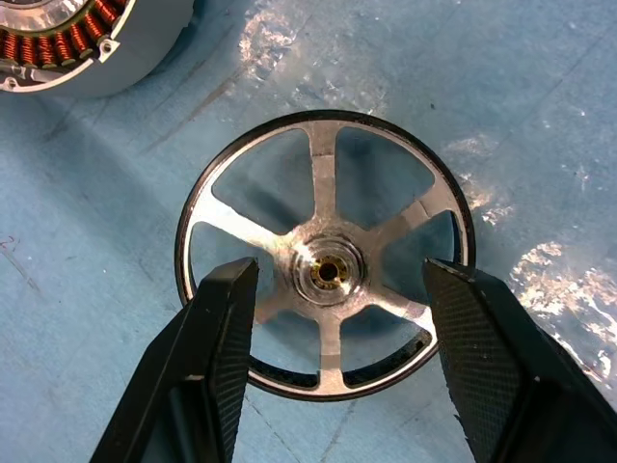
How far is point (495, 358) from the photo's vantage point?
0.221ft

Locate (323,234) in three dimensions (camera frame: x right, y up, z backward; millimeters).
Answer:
(4, 0, -111)

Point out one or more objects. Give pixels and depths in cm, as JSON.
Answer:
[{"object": "spoked rotor", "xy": [324, 254], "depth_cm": 11.1}]

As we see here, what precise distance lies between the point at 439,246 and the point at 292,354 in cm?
6.4

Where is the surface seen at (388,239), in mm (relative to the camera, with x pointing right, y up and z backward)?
(24, -1, -111)

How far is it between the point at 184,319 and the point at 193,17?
100mm

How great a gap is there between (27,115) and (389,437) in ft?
0.604

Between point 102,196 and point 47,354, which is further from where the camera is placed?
point 47,354

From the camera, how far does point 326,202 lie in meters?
0.113

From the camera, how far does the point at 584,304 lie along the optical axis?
0.115 m

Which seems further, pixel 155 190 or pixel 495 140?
pixel 155 190

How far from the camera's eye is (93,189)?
14.5 cm

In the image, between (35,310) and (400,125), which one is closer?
(400,125)

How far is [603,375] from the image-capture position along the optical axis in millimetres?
119

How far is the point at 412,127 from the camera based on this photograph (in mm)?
113

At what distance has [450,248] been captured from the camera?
0.119 metres

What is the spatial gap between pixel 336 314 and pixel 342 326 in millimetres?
15

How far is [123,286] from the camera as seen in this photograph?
152 mm
